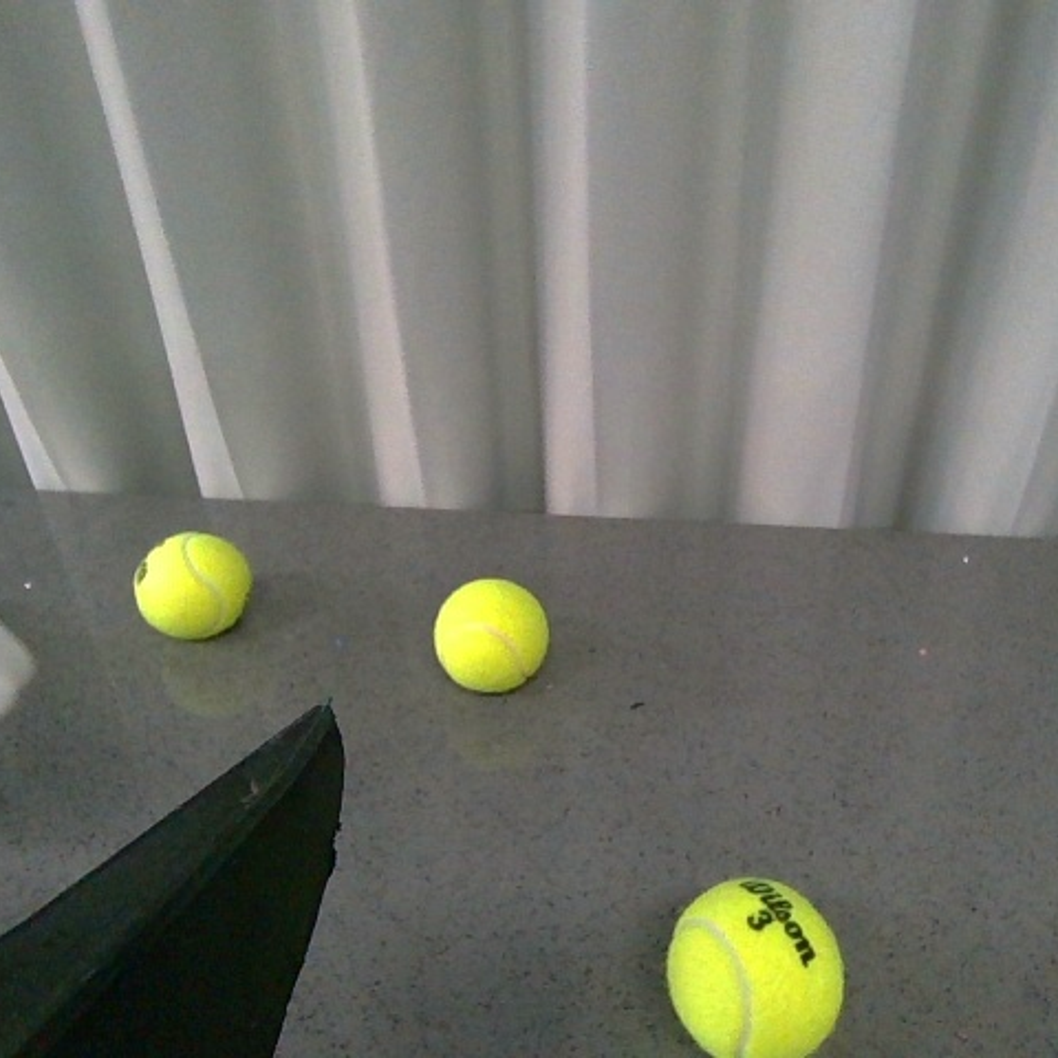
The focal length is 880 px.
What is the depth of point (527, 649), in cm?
51.1
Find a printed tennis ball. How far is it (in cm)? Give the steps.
Location: (754, 966)
Edges: (666, 967), (843, 967)
Span in the image = 843 - 666 = 177 px
Real span ≈ 6.5 cm
Distance from the camera = focal length · real span / span in the image = 880 · 6.5 / 177 = 32.3 cm
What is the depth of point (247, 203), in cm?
62.6
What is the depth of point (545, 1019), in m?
0.355
